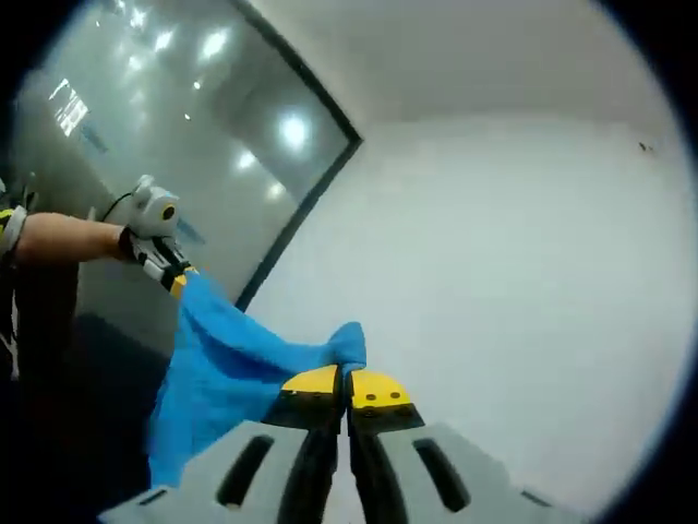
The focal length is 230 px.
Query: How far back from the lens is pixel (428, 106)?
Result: 100.3cm, roughly.
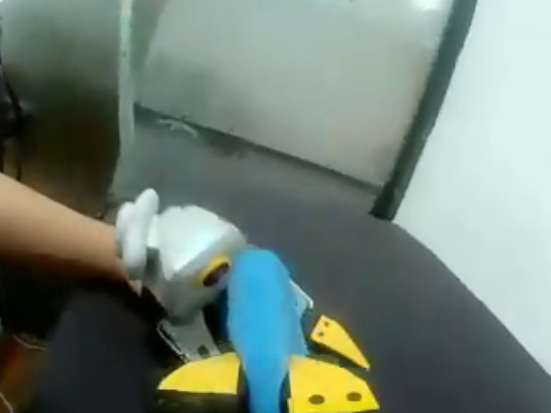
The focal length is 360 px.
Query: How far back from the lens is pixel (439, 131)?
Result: 89.8cm, roughly.
